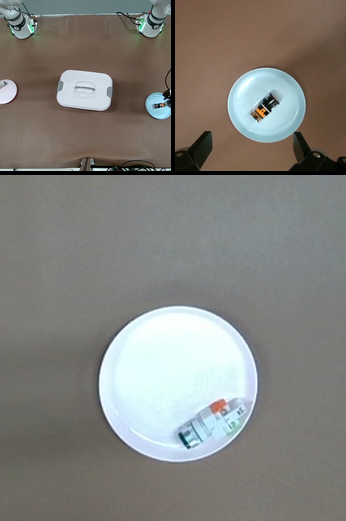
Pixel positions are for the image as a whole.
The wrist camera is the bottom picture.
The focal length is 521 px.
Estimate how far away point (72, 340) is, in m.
0.61
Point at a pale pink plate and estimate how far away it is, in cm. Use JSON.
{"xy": [161, 367], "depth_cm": 61.5}
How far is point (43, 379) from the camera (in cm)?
62.4
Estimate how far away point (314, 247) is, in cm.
59.4
